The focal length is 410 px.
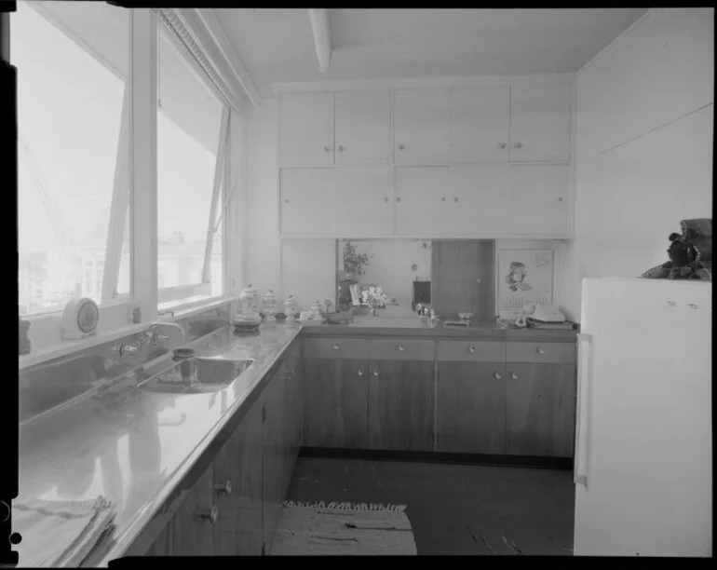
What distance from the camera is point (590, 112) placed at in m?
2.97

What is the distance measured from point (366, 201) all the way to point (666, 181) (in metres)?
1.94

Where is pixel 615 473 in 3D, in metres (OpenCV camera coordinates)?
(0.91, 0.67, 1.45)

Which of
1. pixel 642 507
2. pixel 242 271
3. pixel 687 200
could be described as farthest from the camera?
pixel 242 271

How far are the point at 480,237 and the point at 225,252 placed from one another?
2.14 meters

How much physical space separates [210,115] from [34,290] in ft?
7.22

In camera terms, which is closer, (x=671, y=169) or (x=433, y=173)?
(x=671, y=169)

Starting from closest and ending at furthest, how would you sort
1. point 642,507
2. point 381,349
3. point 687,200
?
point 642,507 → point 687,200 → point 381,349

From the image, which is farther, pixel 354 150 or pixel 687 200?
pixel 354 150

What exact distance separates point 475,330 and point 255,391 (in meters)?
1.85

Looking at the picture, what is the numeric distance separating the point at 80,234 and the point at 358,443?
2259mm

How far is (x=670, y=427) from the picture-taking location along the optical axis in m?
1.20

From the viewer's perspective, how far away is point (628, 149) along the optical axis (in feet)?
8.38

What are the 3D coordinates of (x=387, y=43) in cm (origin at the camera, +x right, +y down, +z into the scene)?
(20, -162, 274)

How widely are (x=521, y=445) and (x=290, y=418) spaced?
1682mm

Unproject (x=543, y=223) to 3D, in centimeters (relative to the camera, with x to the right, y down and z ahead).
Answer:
(145, -48, 320)

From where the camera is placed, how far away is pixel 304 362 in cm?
308

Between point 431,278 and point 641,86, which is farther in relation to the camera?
point 431,278

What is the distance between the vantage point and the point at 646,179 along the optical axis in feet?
7.84

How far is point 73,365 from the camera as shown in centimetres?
142

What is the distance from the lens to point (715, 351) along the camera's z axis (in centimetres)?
62

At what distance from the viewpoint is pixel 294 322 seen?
3.27 meters

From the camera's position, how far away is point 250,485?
1.57m
